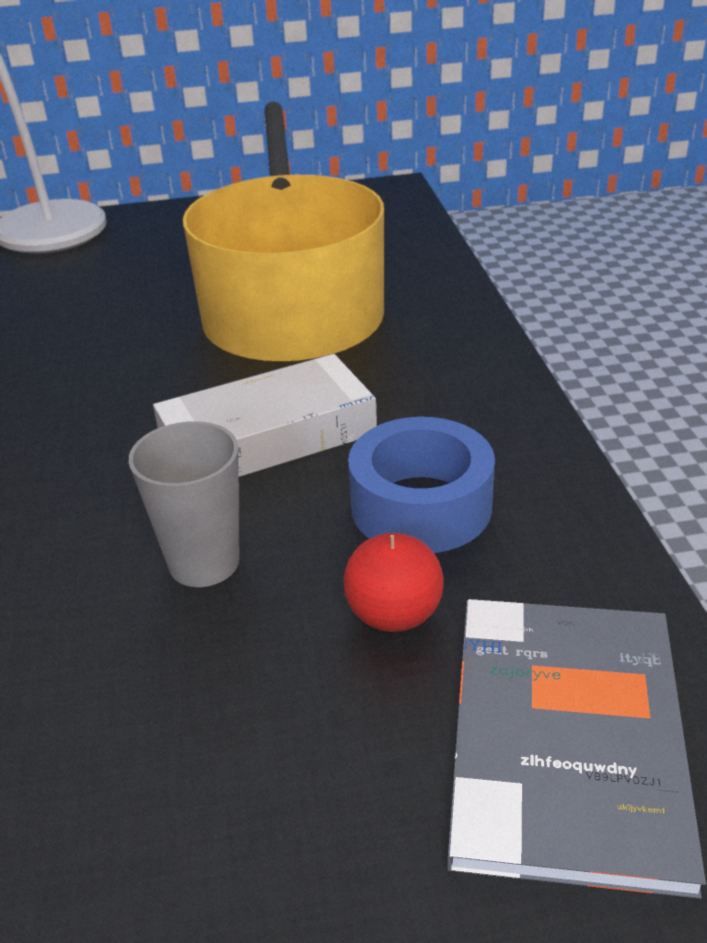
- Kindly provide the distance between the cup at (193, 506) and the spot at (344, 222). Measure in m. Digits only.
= 0.507
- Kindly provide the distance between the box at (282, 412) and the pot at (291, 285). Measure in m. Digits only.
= 0.153
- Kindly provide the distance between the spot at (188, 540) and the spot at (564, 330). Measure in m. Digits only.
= 2.176
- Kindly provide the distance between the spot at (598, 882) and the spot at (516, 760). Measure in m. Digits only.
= 0.078
